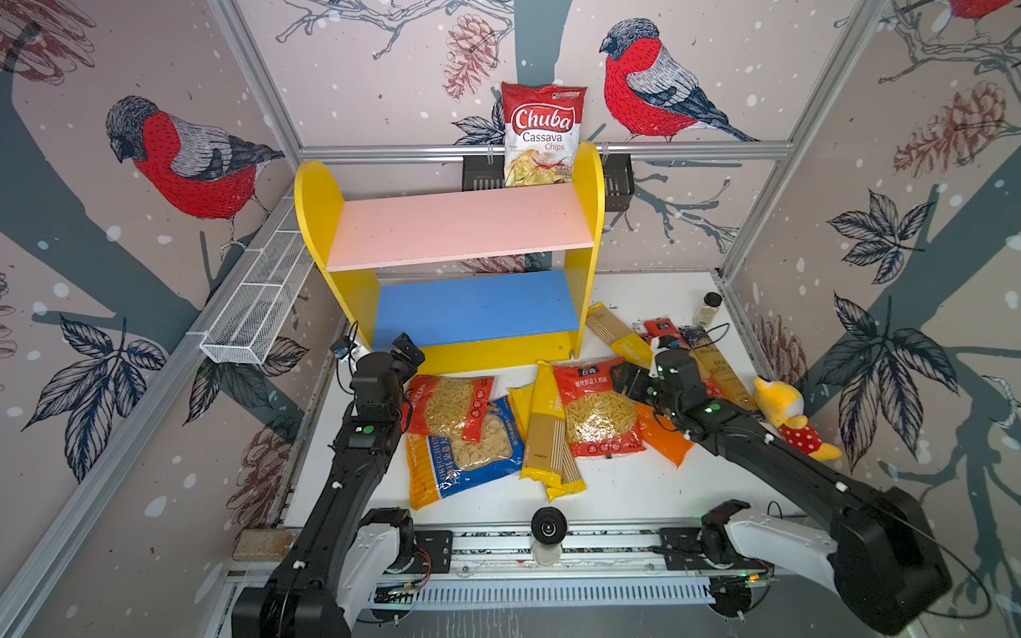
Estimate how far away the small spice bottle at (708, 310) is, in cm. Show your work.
Actual size ≈ 10.5 cm
Opposite edges: (698, 326), (717, 293)
Size in pixels = √((717 − 698)² + (326 − 293)²) = 38 px
Focal length ≈ 390 px
Distance from the camera = focal length × actual size ÷ size in pixels = 390 × 10.5 ÷ 38 = 107.8 cm
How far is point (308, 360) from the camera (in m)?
1.005
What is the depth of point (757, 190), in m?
1.054
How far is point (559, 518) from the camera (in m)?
0.681
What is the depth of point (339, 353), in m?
0.682
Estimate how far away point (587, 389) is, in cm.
88.8
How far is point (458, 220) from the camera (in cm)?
76.8
